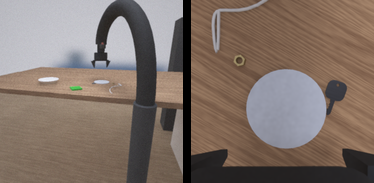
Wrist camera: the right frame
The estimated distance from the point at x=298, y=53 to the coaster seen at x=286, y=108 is 7.2 centimeters.
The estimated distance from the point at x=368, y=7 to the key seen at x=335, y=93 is 11.4 centimeters.
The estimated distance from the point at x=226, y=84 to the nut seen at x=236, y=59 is 3.6 centimeters.
